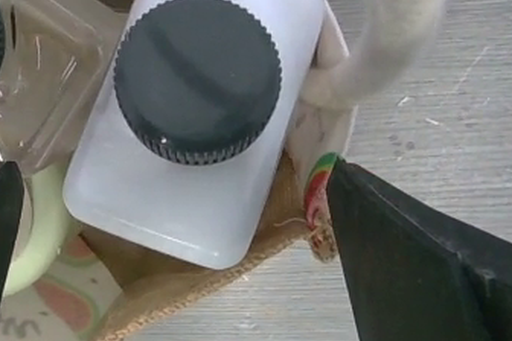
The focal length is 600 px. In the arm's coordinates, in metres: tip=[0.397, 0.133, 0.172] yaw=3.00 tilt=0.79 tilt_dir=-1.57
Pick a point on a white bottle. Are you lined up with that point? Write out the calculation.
White bottle: pixel (171, 169)
Where the gripper would land, going straight down: (173, 175)
Offset right in the image ~ 0.001 m
Offset up in the image ~ 0.003 m
Image right, in the arm's axes = (cos(yaw), sin(yaw)) = (cos(3.00), sin(3.00)) = (-0.990, 0.141)
Image up, in the arm's axes = (-sin(yaw), cos(yaw)) = (-0.141, -0.990)
Move = offset right * image right + offset up * image up = 0.001 * (-0.990, 0.141) + 0.003 * (-0.141, -0.990) = (-0.001, -0.003) m
Goal = tip + move = (0.397, 0.133) + (-0.001, -0.003) = (0.396, 0.130) m
Distance to move = sqrt((-0.001)**2 + (-0.003)**2) = 0.003 m
Lined up (within 0.02 m)? 0.003 < 0.02, so yes
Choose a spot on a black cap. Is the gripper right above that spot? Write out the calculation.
Black cap: pixel (198, 67)
Where the gripper would land, going straight down: (173, 175)
Offset right in the image ~ 0.008 m
Offset up in the image ~ 0.027 m
Image right, in the arm's axes = (cos(yaw), sin(yaw)) = (cos(3.00), sin(3.00)) = (-0.990, 0.141)
Image up, in the arm's axes = (-sin(yaw), cos(yaw)) = (-0.141, -0.990)
Move = offset right * image right + offset up * image up = 0.008 * (-0.990, 0.141) + 0.027 * (-0.141, -0.990) = (-0.012, -0.026) m
Goal = tip + move = (0.397, 0.133) + (-0.012, -0.026) = (0.385, 0.107) m
Distance to move = sqrt((-0.012)**2 + (-0.026)**2) = 0.029 m
Lined up (within 0.02 m)? 0.029 >= 0.02, so no
